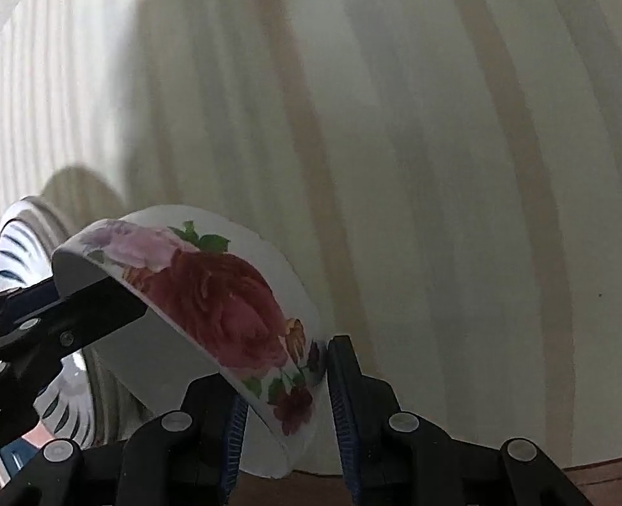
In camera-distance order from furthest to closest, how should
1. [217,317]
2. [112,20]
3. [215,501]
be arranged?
[112,20] → [217,317] → [215,501]

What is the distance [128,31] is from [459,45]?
0.669 feet

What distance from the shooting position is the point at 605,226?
0.111 metres

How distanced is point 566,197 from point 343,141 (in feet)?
0.293

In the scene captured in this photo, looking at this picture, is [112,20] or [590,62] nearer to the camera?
[590,62]

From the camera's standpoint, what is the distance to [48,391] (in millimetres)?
279

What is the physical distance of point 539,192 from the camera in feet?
0.400

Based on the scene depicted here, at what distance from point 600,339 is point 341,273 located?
0.362 ft

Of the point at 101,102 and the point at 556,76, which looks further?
the point at 101,102

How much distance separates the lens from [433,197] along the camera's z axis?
0.464ft

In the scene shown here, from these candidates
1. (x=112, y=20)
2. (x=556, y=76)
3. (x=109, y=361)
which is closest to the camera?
(x=556, y=76)

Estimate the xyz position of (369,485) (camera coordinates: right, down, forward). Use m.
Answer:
(0.011, 0.043, 0.064)

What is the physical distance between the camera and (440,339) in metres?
0.148

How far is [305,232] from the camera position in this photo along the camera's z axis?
0.169 meters

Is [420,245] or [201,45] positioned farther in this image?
[201,45]

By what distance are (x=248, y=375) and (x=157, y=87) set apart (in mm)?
182

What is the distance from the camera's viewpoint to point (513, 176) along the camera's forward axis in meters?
0.126

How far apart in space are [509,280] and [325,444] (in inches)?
4.67

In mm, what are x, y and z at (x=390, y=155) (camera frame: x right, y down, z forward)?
(31, -37, 147)

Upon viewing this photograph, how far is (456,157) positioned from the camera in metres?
0.135

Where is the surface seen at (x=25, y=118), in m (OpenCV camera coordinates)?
(-0.280, -0.133, 0.297)

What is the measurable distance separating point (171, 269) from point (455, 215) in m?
0.100

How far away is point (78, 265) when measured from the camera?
12.8 cm
